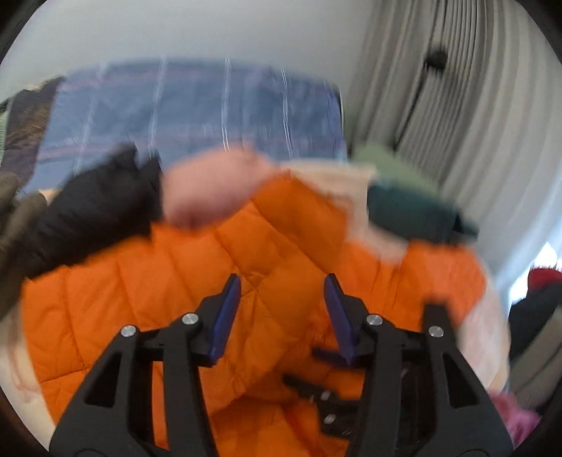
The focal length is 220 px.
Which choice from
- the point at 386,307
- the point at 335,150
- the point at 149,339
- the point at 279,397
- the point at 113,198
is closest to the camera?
the point at 149,339

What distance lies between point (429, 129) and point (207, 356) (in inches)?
51.92

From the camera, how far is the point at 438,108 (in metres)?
0.805

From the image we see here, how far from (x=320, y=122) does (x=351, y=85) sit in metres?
0.656

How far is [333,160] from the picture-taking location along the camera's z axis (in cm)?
106.0

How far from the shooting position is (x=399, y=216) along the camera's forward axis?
452 millimetres

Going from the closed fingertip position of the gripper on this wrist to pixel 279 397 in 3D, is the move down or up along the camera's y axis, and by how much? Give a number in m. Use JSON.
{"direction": "down", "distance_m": 0.127}

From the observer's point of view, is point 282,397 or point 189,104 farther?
point 189,104

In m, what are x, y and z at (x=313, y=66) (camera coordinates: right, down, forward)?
(0.219, -0.994, 1.115)

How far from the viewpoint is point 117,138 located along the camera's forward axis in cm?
62.1

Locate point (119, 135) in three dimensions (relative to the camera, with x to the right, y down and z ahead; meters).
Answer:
(-0.643, -0.335, 0.626)

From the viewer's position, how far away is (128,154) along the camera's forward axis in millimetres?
273

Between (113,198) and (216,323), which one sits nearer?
(216,323)

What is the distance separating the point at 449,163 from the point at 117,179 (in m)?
1.314

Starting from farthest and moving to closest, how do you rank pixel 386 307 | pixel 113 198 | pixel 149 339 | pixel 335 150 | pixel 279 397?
pixel 335 150
pixel 386 307
pixel 113 198
pixel 279 397
pixel 149 339

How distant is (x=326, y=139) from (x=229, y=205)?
0.929m

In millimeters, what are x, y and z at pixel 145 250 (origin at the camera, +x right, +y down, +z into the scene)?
(-141, 33, 190)

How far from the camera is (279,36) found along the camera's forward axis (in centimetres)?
89.9

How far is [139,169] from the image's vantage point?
251mm

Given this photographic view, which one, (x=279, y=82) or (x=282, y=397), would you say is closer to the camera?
(x=282, y=397)

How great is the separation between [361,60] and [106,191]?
175.7cm

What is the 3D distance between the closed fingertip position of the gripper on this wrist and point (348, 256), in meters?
0.200

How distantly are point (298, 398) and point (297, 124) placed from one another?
1.061m

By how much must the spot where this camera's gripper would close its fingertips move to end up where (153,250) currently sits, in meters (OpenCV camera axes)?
(-0.130, -0.002, 0.059)

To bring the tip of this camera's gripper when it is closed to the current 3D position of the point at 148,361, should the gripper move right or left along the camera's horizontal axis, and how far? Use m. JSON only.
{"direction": "left", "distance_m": 0.054}

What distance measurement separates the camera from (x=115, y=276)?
159mm

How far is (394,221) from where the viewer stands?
46.6 centimetres
